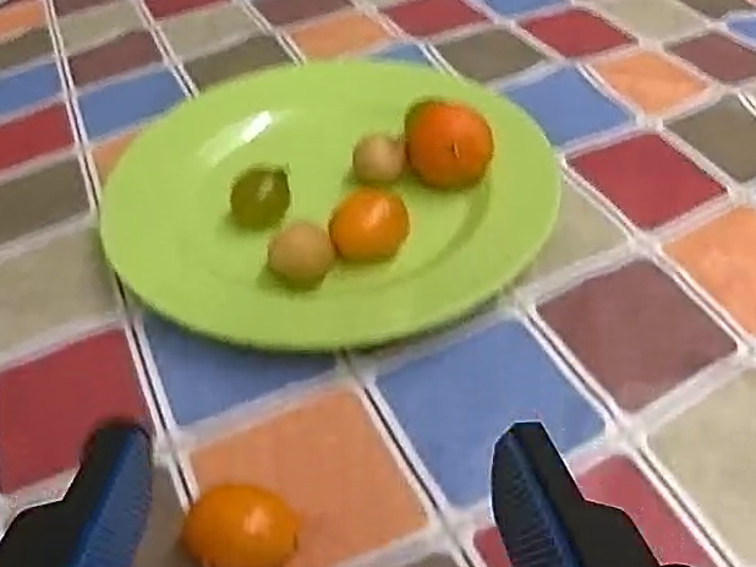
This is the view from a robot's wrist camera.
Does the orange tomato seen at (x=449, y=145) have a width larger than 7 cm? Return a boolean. false
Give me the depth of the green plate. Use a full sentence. The range from the camera to the green plate is 34.9 cm.
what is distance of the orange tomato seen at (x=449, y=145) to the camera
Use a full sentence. Seen from the camera, the orange tomato seen at (x=449, y=145) lies at a depth of 34.5 cm.
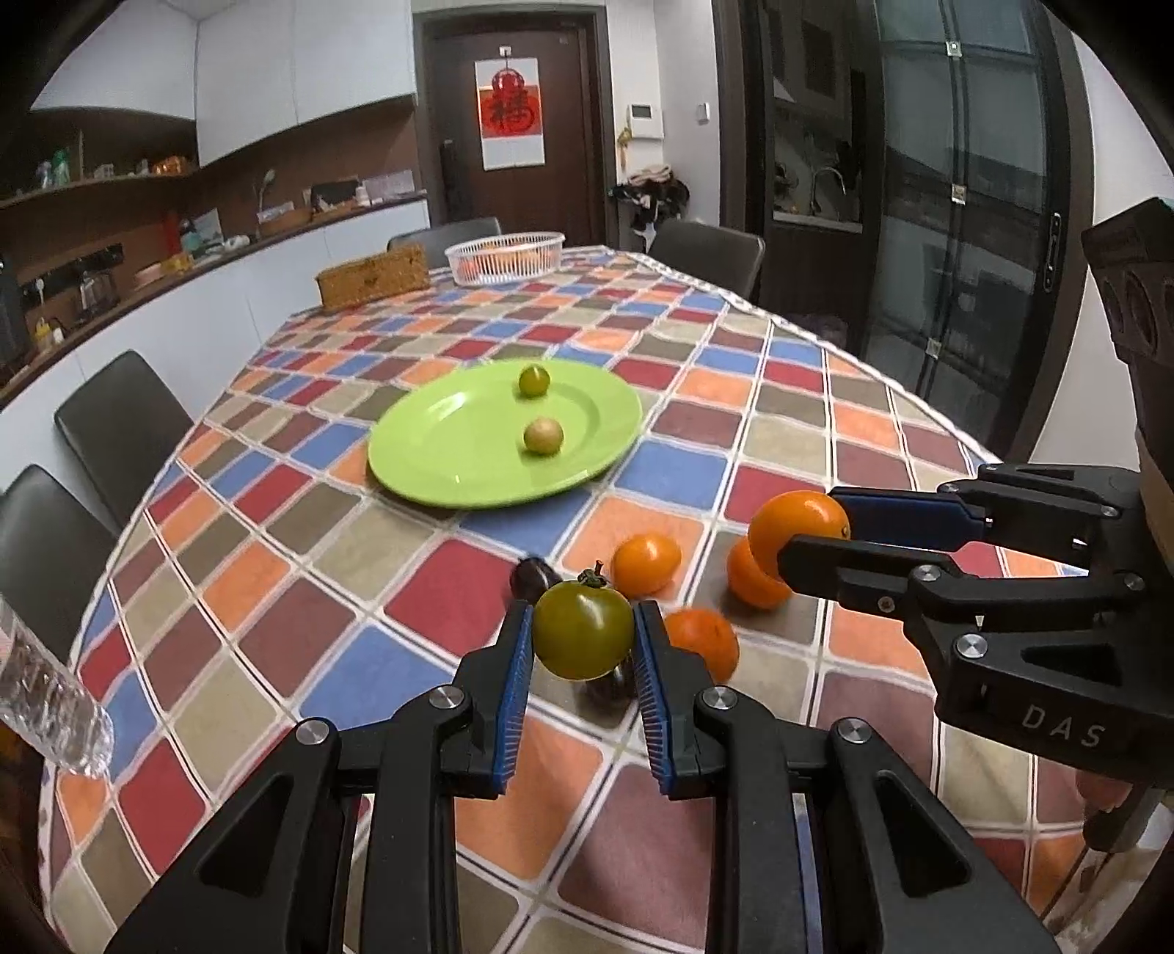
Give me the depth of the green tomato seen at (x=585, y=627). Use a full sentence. The range from the camera to the green tomato seen at (x=585, y=627) is 11.1 cm.
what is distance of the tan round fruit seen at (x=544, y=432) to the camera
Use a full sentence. Seen from the camera, the tan round fruit seen at (x=544, y=432) lies at a depth of 31.8 cm.
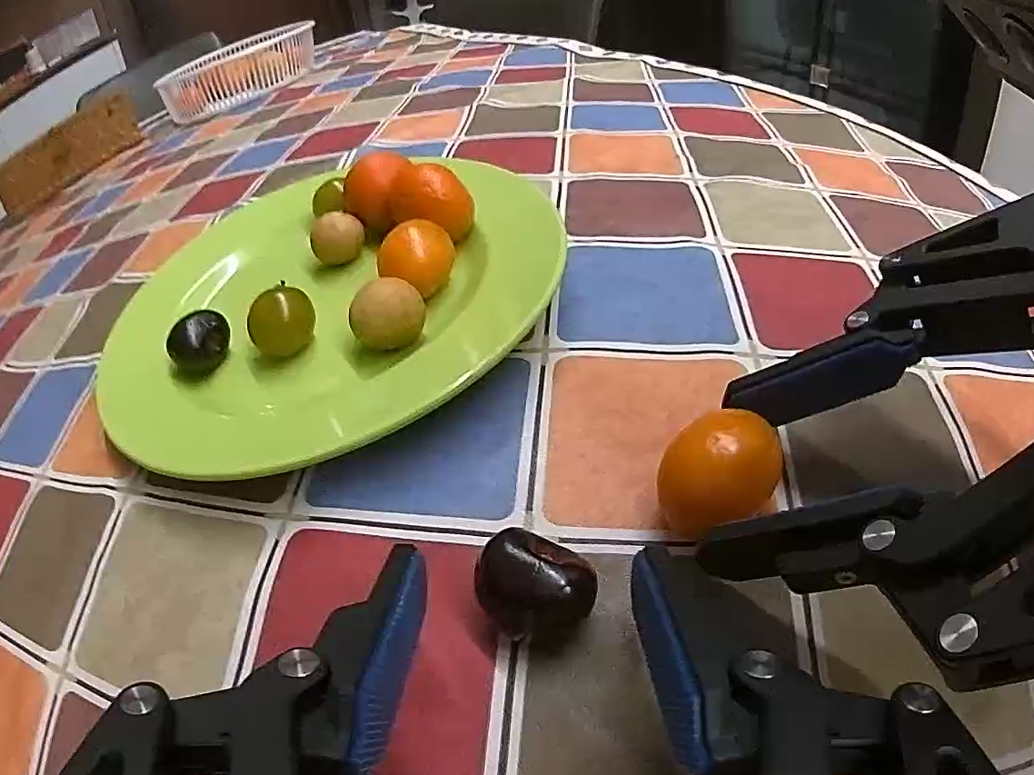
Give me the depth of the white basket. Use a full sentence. The range from the camera to the white basket is 58.6 cm.
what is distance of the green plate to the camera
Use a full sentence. Seen from the camera, the green plate lies at a depth of 17.7 cm.
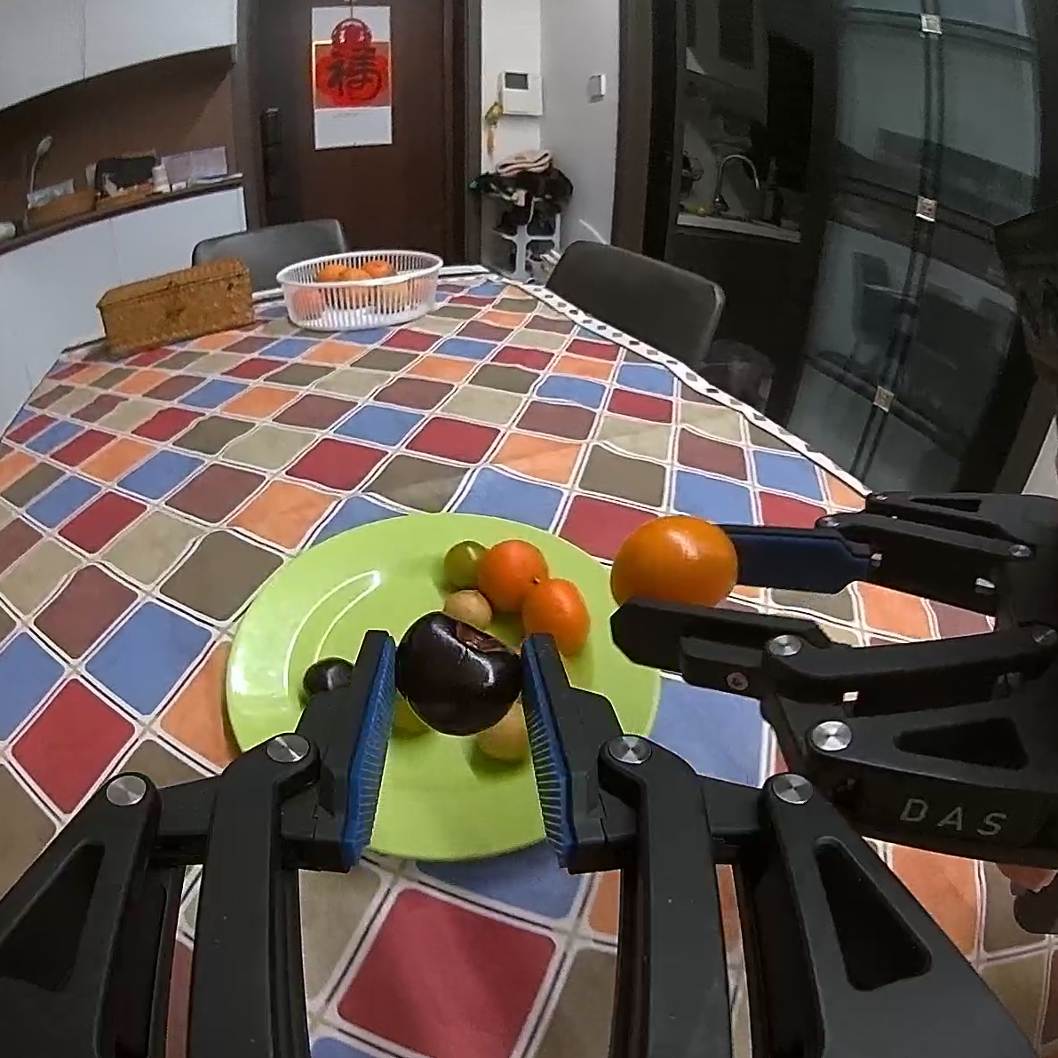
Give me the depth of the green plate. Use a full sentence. The range from the camera to the green plate is 21.0 cm.
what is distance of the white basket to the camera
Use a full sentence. Seen from the camera, the white basket lies at a depth of 77.9 cm.
